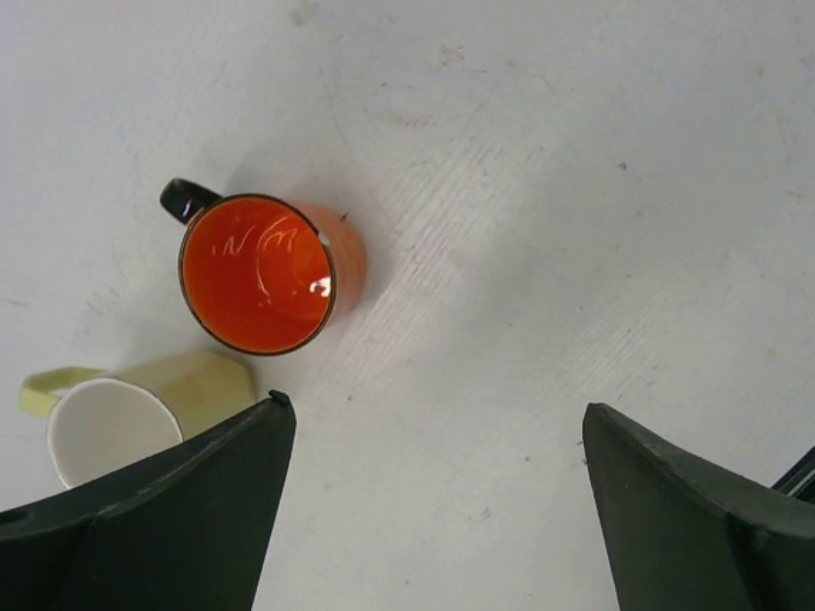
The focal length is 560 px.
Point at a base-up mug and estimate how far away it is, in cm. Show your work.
Pixel: (109, 420)
Edge pixels: (48, 433), (229, 359)
Apparent size = √((229 − 48)² + (433 − 359)²) = 196 px
Real size ≈ 11.3 cm
Distance from the camera = focal length × real size ÷ apparent size = 560 × 11.3 ÷ 196 = 32.3 cm
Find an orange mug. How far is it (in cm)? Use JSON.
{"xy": [271, 267], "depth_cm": 37.9}
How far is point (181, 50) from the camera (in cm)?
36.1
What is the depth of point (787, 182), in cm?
34.2
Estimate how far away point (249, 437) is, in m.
0.12
